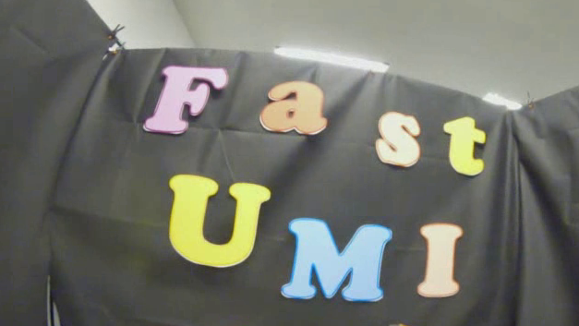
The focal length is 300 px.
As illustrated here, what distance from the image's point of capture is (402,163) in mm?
1048

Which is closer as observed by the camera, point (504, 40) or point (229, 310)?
point (229, 310)

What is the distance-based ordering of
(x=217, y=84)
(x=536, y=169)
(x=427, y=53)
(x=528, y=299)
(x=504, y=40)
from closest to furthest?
1. (x=528, y=299)
2. (x=536, y=169)
3. (x=217, y=84)
4. (x=504, y=40)
5. (x=427, y=53)

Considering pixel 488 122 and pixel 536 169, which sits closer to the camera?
pixel 536 169

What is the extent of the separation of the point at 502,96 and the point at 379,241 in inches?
132.74

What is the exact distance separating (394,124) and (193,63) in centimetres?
91.9

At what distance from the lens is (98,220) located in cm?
93.3

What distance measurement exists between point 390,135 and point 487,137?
1.456ft

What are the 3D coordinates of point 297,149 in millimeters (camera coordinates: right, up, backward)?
(29, 58, -1073)

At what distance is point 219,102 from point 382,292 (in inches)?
40.23

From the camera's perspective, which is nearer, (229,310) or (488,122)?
(229,310)

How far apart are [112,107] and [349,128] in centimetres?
101.7

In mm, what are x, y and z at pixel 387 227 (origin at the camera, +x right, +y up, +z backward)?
(338, -252, -958)

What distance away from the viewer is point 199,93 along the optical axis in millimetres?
1157

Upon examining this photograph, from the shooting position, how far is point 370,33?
108.00 inches

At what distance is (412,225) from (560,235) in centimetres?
56.3

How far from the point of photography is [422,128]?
1093 millimetres

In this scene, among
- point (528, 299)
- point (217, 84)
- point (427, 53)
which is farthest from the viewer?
point (427, 53)

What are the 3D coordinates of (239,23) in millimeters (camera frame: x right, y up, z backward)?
(-584, 1751, -2892)

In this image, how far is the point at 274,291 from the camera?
907mm

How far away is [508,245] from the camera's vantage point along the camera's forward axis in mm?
798

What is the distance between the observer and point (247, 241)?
0.950 m

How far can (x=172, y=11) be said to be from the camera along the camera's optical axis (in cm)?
256.7
